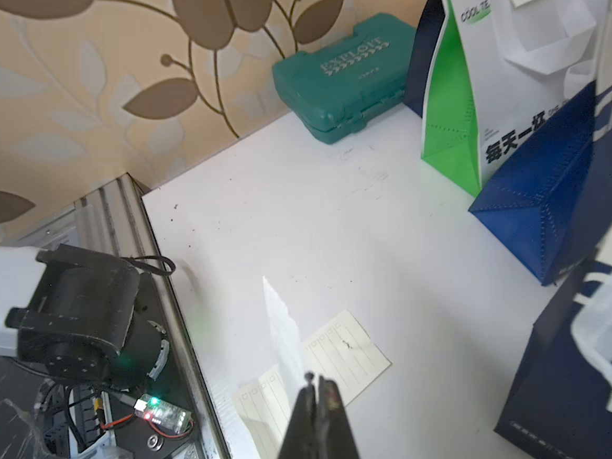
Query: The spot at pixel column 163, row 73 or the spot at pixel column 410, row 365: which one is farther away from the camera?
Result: spot at pixel column 163, row 73
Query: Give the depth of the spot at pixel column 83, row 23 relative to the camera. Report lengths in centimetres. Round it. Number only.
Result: 44
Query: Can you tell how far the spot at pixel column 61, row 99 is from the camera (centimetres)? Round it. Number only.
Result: 48
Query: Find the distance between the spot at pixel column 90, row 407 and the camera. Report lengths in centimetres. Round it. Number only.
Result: 36
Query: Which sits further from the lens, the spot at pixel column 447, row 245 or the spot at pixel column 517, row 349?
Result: spot at pixel column 447, row 245
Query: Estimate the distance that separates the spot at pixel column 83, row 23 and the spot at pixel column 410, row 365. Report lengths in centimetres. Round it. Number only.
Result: 54
